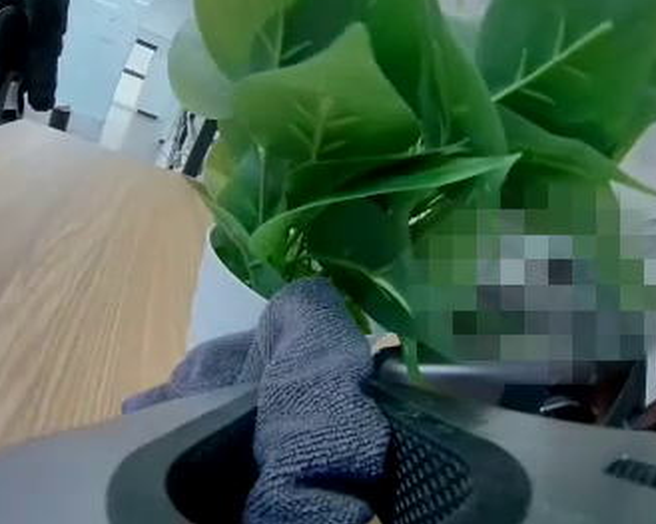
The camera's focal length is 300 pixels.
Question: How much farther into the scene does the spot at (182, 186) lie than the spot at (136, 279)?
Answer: 31.1 centimetres

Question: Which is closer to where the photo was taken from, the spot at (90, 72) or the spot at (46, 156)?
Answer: the spot at (46, 156)

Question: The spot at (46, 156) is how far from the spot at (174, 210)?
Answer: 22.1 centimetres

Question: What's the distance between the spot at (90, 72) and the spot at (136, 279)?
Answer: 487.2 centimetres

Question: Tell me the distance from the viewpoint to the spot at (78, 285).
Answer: 18.1 centimetres

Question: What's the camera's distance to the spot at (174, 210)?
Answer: 40.5 centimetres

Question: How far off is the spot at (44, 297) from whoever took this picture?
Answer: 15.3 centimetres

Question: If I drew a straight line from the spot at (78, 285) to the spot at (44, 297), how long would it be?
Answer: 2.9 centimetres

